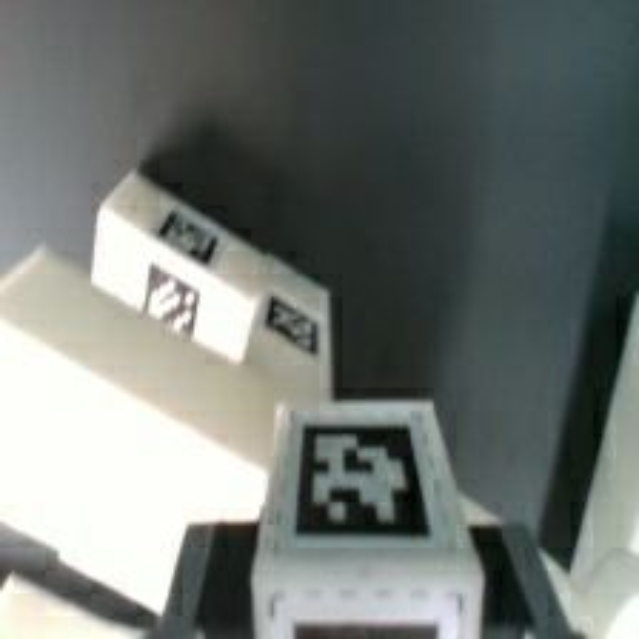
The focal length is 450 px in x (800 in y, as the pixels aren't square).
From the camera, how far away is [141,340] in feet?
0.406

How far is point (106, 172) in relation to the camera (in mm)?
198

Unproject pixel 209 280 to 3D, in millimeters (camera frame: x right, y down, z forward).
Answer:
(-44, -7, 175)

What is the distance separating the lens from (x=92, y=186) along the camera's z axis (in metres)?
0.199

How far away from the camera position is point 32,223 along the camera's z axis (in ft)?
0.662

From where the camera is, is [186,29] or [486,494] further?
[486,494]

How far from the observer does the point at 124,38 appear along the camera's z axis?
187 millimetres

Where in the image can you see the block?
[363, 492]

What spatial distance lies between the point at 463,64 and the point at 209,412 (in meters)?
0.135

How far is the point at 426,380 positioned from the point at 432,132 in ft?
0.217

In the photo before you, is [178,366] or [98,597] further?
[98,597]

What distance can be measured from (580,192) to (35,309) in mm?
207

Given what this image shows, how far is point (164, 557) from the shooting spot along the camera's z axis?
115mm

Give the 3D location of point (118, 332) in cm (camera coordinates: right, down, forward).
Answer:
(-5.5, 0.3, 12.2)

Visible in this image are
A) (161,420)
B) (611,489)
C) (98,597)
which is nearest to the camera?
(161,420)

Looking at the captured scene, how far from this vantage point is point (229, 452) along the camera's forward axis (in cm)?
11.1

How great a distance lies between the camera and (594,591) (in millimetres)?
139

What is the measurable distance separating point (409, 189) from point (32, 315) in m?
0.144
